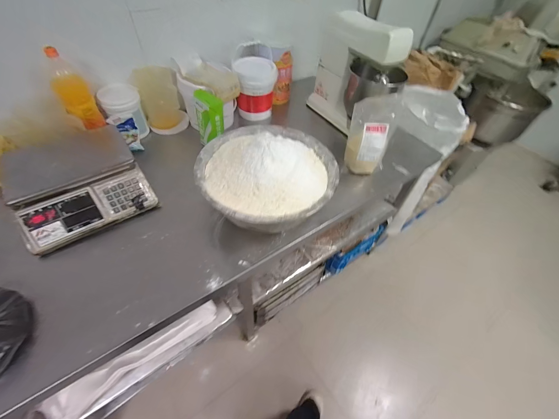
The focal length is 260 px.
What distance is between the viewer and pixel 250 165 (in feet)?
2.28

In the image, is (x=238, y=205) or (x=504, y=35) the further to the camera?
(x=504, y=35)

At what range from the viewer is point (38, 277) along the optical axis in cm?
67.3

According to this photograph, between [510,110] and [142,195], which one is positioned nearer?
[142,195]

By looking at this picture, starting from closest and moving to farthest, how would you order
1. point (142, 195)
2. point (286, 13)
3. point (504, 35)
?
point (142, 195) < point (286, 13) < point (504, 35)

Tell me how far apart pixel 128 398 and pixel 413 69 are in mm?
2266

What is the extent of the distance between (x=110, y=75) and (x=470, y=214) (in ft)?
8.33

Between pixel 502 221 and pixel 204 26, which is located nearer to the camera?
pixel 204 26

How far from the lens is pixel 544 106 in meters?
1.65

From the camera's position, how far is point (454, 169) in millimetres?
2032

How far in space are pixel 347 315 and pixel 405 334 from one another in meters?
0.35

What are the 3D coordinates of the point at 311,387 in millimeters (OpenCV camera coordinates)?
(156, 859, 1267)

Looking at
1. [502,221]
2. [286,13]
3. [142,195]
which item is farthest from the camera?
[502,221]

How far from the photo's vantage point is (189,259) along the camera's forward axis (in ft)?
2.39

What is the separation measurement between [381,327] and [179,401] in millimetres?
1138

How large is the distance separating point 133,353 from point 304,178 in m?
0.73

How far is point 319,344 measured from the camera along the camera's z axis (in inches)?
54.72

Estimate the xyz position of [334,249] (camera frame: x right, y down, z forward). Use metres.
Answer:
(0.252, 0.181, 1.199)

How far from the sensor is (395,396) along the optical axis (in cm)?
129.5

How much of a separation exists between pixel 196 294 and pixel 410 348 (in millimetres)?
1371

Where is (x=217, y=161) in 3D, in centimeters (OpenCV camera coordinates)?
(-18.5, -14.5, 78.4)

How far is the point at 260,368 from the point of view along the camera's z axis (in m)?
1.30

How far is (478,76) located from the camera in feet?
5.68
